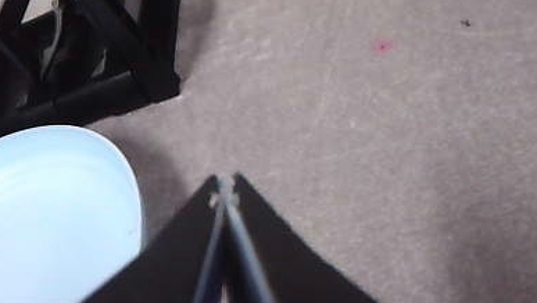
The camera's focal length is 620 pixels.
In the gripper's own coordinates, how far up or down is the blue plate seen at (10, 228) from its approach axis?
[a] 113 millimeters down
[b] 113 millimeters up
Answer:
a
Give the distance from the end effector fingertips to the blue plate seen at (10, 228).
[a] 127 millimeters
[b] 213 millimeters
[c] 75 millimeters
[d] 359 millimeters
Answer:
b
